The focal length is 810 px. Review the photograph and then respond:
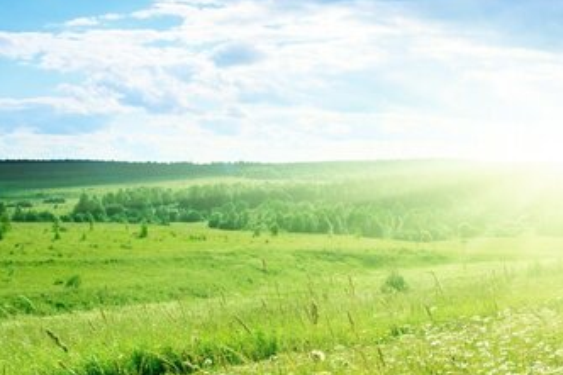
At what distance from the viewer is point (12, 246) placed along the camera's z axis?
256 ft

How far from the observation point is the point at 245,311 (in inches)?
895

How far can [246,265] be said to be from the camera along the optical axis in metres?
69.6

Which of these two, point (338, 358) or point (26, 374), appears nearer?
point (338, 358)

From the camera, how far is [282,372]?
913 cm

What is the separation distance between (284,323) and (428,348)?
316 inches

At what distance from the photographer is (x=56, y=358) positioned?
49.4 ft

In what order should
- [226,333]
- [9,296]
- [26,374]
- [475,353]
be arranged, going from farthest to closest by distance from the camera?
[9,296] → [226,333] → [26,374] → [475,353]

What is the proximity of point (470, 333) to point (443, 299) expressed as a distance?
9.14 metres

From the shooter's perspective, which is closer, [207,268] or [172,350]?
[172,350]

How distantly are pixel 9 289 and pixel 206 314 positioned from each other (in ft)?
134

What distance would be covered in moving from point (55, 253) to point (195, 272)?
14794 mm

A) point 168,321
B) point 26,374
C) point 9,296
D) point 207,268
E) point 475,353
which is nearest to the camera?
point 475,353

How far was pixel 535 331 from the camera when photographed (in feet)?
34.1

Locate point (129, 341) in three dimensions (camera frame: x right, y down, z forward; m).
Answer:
(-2.99, 3.07, 16.55)

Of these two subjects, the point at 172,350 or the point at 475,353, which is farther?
the point at 172,350

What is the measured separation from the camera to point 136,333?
62.9ft

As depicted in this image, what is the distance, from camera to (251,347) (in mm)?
14152

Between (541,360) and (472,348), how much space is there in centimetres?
164

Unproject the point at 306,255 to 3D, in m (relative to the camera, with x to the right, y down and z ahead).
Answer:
(2.42, 6.55, 78.25)

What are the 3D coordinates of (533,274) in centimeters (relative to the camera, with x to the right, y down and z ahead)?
(1039, 359, 3259)

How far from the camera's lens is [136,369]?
47.0 ft

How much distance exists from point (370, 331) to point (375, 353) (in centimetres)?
450
